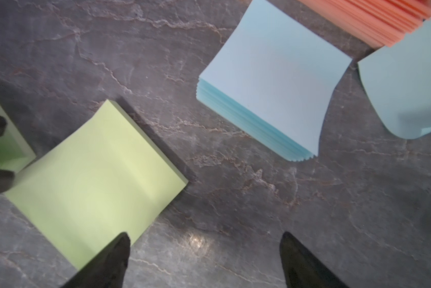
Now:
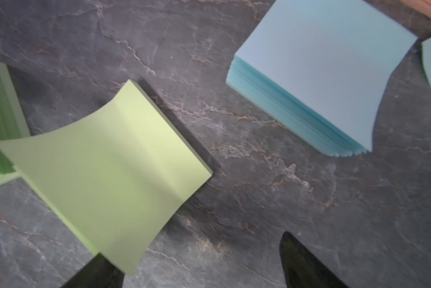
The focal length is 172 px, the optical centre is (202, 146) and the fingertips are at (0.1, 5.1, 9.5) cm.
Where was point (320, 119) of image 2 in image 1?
[275, 132]
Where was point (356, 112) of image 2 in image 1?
[306, 123]
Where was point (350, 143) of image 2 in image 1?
[301, 151]
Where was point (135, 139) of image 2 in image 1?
[114, 154]
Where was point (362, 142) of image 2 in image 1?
[310, 149]
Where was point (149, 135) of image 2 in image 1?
[128, 150]
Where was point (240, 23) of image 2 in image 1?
[207, 46]
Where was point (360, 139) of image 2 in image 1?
[308, 147]
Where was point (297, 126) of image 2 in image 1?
[259, 136]
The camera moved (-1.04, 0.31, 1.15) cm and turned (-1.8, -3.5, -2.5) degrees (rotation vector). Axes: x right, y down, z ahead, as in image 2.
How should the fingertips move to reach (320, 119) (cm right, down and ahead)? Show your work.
Match in image 1: (275, 132)
Lens distortion: small
With the camera's turn undone = (275, 132) rotated by (1.8, 3.5, 2.5) degrees = (289, 130)
Parallax in x = 289 − 320 = -31 px
Pixels from centre = 289 − 202 = 87 px
Depth = (focal length × move right − pixels from centre × move ahead) / parallax = (172 × (-1.04) − 87 × 1.15) / (-31) = (-178.88 − 100.05) / (-31) = -278.93 / (-31) = 9.0 cm
Right of the camera = (x − centre x) × depth / focal length = (320 − 202) × 9.0 / 172 = 6.2 cm
Down from the camera = (y − centre y) × depth / focal length = (119 − 146) × 9.0 / 172 = -1.4 cm
Offset = (right, down, depth) − fingertips = (6.2, -1.4, 9.0) − (0.1, 5.1, 9.5) = (6.1, -6.5, -0.5) cm
Between the fingers? no
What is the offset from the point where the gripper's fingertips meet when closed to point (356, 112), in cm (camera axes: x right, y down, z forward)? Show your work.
Match in image 1: (306, 123)
Lens distortion: small
With the camera's turn undone = (306, 123) rotated by (1.8, 3.5, 2.5) degrees = (323, 121)
Parallax in x = 323 − 356 = -33 px
Pixels from centre = 323 − 202 = 121 px
Depth = (focal length × move right − pixels from centre × move ahead) / parallax = (172 × (-1.04) − 121 × 1.15) / (-33) = (-178.88 − 139.15) / (-33) = -318.03 / (-33) = 9.6 cm
Right of the camera ≈ 8.6 cm
Down from the camera ≈ -1.7 cm
Offset = (right, down, depth) − fingertips = (8.6, -1.7, 9.6) − (0.1, 5.1, 9.5) = (8.5, -6.8, 0.1) cm
Between the fingers? no
